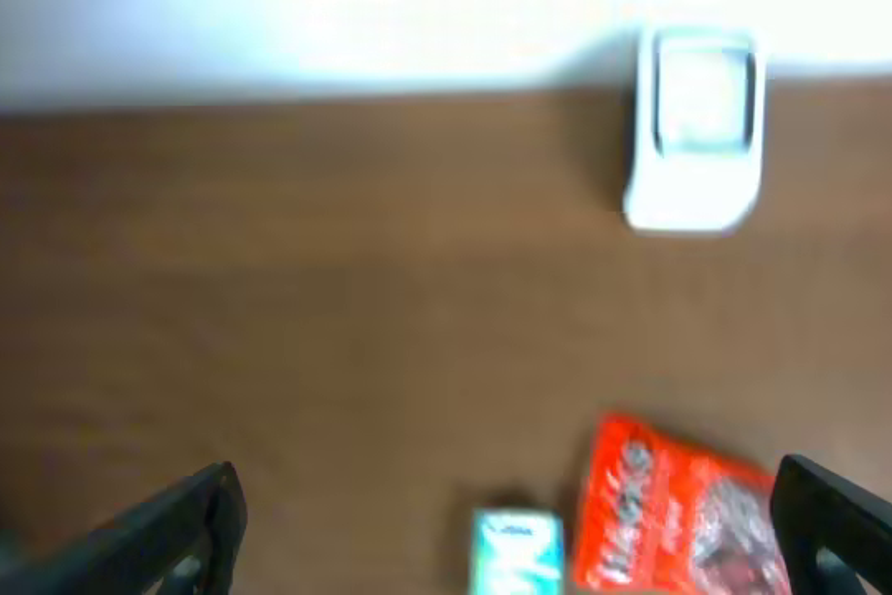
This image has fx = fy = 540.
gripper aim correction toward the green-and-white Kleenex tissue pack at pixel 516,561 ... Right 0.1 inches / down 9.1 inches.
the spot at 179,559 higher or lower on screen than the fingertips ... Lower.
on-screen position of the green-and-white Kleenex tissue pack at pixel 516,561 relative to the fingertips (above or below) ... Below.
